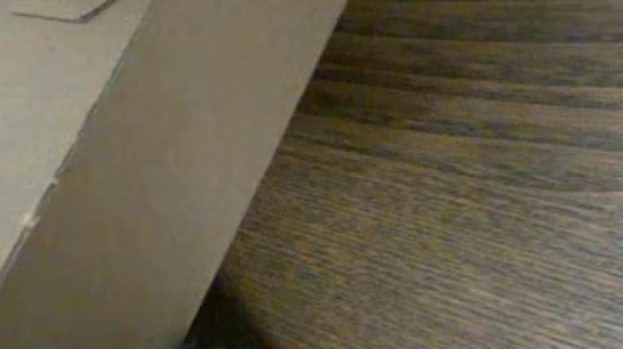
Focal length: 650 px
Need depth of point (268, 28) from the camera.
4.0 in
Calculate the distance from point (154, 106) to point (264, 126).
1.0 in
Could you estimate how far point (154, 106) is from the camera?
3.3 in
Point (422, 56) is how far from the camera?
4.9 in
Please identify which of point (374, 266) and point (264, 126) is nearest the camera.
point (264, 126)
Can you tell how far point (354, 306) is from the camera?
5.8 in
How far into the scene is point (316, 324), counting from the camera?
6.0 in
